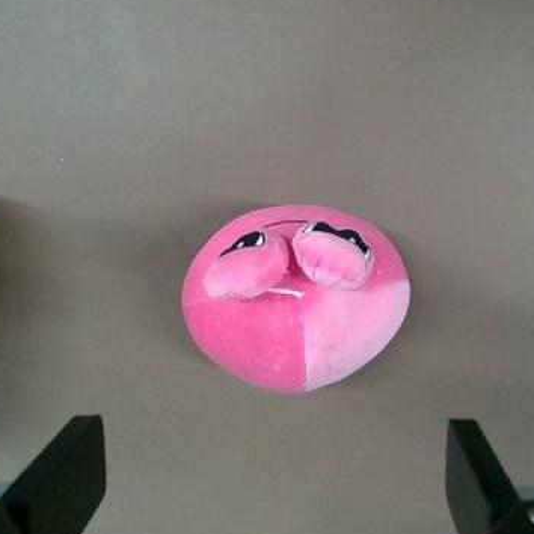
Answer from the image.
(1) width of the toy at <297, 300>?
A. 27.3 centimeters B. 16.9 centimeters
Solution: B
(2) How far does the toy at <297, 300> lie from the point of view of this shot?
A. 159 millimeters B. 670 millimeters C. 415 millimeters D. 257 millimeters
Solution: C
